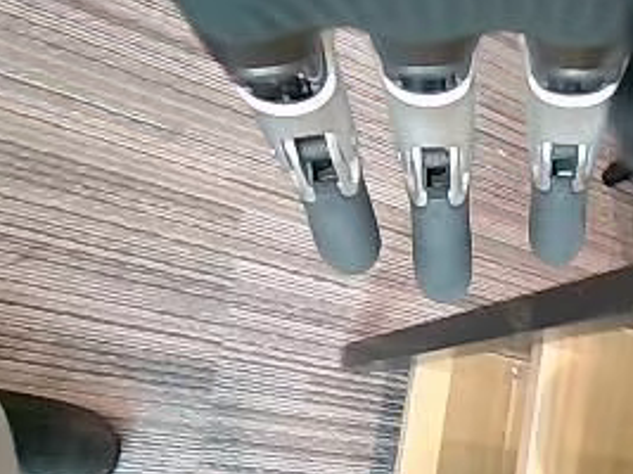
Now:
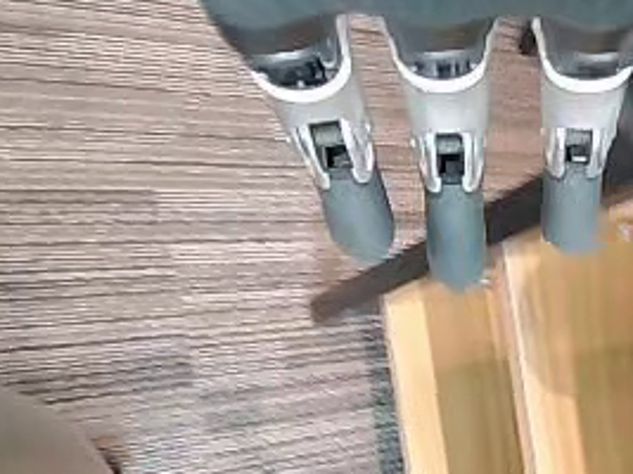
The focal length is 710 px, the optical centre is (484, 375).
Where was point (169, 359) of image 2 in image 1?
[197, 361]
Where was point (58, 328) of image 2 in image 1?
[108, 304]
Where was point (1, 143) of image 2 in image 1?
[120, 130]
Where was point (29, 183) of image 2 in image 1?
[130, 171]
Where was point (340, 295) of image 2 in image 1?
[374, 346]
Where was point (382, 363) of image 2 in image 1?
[395, 422]
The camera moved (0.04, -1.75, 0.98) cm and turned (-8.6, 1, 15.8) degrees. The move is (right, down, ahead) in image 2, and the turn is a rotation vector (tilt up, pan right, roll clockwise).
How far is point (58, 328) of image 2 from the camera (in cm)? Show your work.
In image 1: (108, 304)
Lens distortion: small
With the camera's turn undone = (108, 304) rotated by (8.6, -1, -15.8) degrees = (66, 305)
Disparity in y = 305 − 328 = -23 px
Pixels from centre = 305 − 375 = -70 px
Depth = (focal length × move down − pixels from centre × move ahead) ÷ disparity = (710 × (-1.75) − (-70) × 0.98) ÷ (-23) = (-1242.5 − (-68.6)) ÷ (-23) = -1173.9 ÷ (-23) = 51.0 cm
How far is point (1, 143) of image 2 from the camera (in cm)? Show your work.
In image 1: (120, 130)
Lens distortion: small
With the camera's turn undone = (120, 130) rotated by (8.6, -1, -15.8) degrees = (12, 123)
Disparity in y = 123 − 143 = -20 px
Pixels from centre = 123 − 375 = -252 px
Depth = (focal length × move down − pixels from centre × move ahead) ÷ disparity = (710 × (-1.75) − (-252) × 0.98) ÷ (-20) = (-1242.5 − (-246.96)) ÷ (-20) = -995.54 ÷ (-20) = 49.8 cm
